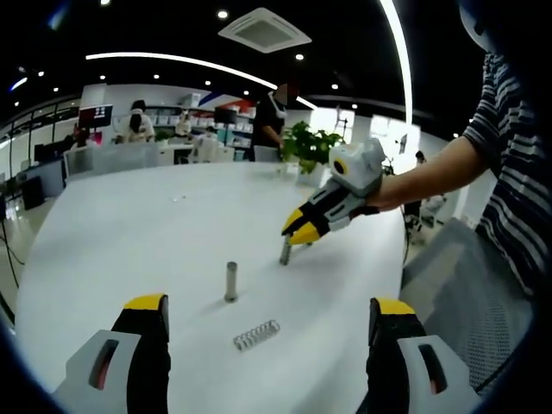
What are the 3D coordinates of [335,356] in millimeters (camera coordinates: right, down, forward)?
(69, 157, 147)

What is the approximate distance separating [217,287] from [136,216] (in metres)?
0.305

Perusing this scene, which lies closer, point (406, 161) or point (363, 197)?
point (363, 197)

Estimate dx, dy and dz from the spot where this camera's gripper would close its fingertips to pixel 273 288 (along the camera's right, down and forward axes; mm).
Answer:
(-3, 47, 129)

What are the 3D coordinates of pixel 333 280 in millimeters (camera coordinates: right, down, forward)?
(98, 109, 275)

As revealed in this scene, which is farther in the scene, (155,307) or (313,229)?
(313,229)

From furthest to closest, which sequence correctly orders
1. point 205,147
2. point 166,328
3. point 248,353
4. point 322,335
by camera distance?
point 205,147 > point 322,335 > point 248,353 > point 166,328

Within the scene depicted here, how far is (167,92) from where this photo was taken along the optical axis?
11.458 feet

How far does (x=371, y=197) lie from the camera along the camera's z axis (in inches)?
9.89

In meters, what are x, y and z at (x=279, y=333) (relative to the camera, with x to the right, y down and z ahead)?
(0.006, 0.135, 0.176)

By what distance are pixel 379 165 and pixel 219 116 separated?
408.5cm

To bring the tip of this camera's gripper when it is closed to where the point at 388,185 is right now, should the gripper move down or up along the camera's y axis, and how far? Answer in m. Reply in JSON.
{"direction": "up", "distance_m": 0.104}

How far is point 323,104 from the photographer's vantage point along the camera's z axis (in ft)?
15.838

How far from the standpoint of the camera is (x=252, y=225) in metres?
0.421

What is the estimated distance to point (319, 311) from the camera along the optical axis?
0.694 ft

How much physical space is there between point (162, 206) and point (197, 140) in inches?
104.26

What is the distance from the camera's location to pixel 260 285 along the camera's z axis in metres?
0.246

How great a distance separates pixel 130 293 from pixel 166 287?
2.16 inches

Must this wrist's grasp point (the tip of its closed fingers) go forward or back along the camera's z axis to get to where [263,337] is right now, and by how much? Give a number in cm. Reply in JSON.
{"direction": "forward", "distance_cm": 5.2}

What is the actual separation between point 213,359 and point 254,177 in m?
0.877

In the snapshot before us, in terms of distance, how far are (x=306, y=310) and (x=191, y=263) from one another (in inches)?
7.32

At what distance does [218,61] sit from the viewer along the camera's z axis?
315.0 centimetres

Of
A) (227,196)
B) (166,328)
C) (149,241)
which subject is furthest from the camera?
(227,196)

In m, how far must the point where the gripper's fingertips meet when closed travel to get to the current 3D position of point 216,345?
0.104

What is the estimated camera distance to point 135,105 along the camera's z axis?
5.223ft

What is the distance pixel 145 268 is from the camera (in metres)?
0.221
